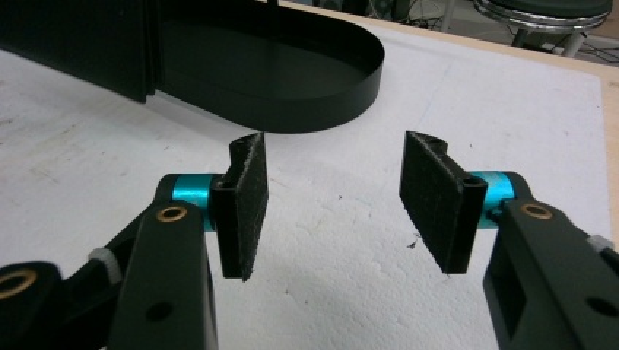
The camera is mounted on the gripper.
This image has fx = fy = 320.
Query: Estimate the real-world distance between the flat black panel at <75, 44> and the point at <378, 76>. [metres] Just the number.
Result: 0.204
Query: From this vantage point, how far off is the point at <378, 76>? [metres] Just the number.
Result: 0.250
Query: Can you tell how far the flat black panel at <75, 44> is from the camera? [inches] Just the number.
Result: 7.4
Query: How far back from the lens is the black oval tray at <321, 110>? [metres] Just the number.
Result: 0.225
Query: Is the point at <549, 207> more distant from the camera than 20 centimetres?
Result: nope
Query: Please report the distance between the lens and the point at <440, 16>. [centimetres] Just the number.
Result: 201.2
